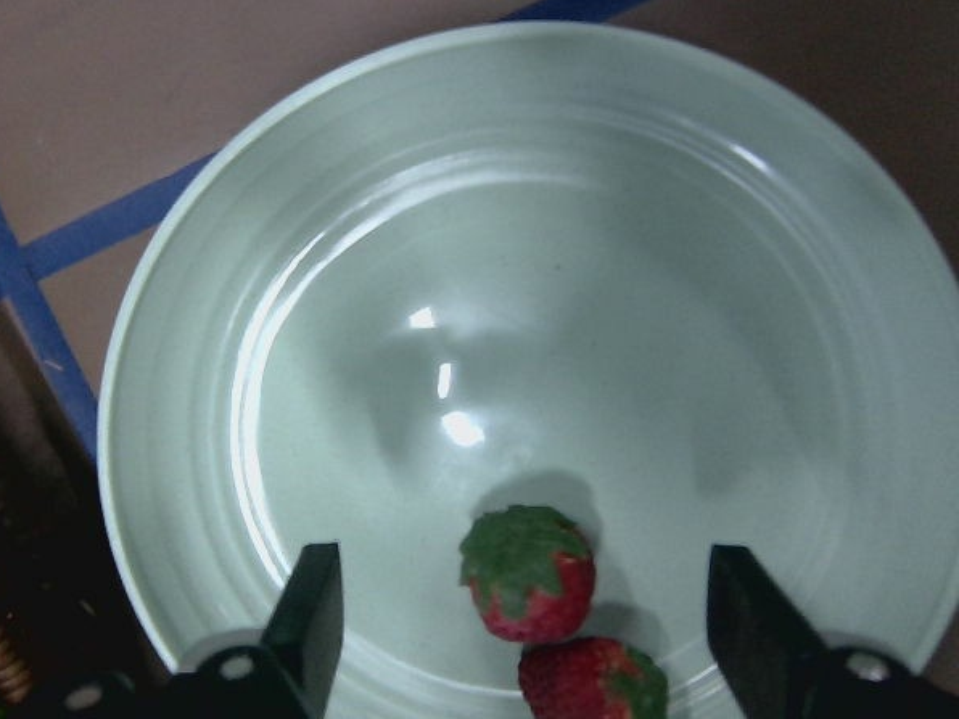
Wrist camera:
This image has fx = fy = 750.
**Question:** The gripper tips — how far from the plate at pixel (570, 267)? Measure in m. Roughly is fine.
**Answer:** 0.08 metres

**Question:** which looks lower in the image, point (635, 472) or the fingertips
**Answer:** the fingertips

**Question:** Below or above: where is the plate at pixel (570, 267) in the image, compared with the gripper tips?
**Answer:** above

